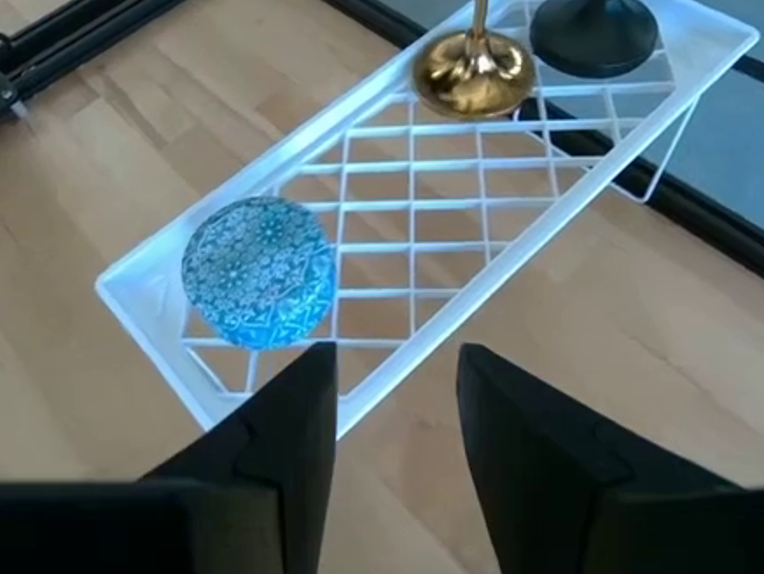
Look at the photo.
Query: I'm teleoperating. How do I nudge the gripper in its own frame to get to the black candlestick near <593, 30>? Tell me briefly.
Result: Shift 0.120 m to the right, 0.071 m up and 0.237 m forward.
